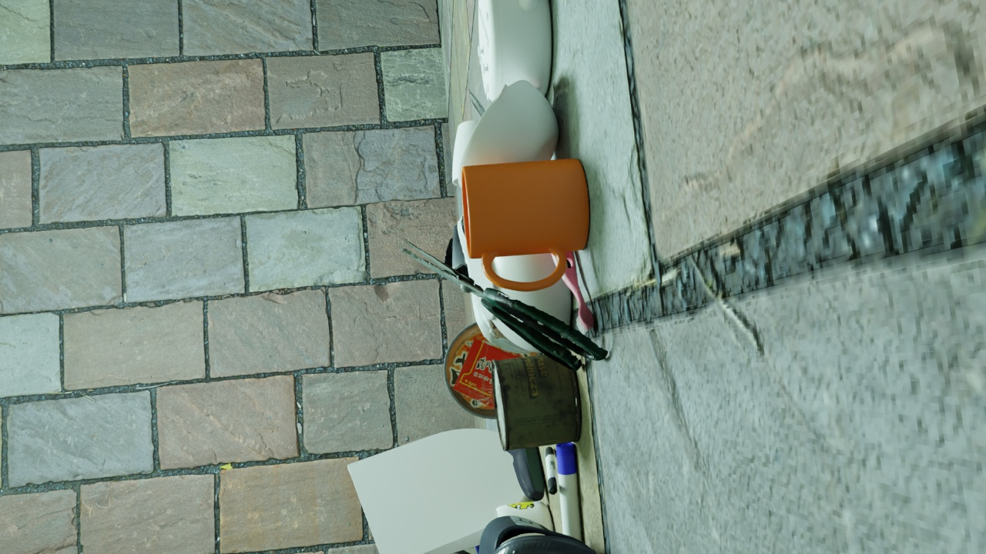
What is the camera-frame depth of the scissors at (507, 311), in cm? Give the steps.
Edge pixels: (404, 248), (600, 360)
Physical span parallel to the image plane: about 19.6 cm
Span in pixels = sqrt((600 - 404)^2 + (360 - 248)^2) = 226 px
Focal length: about 710 px
Depth = focal length * physical span / span in pixels = 710 * 19.6 / 226 = 61.6 cm
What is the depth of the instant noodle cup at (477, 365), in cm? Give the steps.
Edge pixels: (475, 323), (490, 418)
Physical span parallel to the image plane: about 12.8 cm
Span in pixels = sqrt((490 - 475)^2 + (418 - 323)^2) = 96 px
Depth = focal length * physical span / span in pixels = 710 * 12.8 / 96 = 94.7 cm
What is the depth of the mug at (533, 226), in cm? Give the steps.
Edge pixels: (524, 161), (524, 291)
Physical span parallel to the image plane: about 10.8 cm
Span in pixels = 291 - 161 = 130 px
Depth = focal length * physical span / span in pixels = 710 * 10.8 / 130 = 59.0 cm
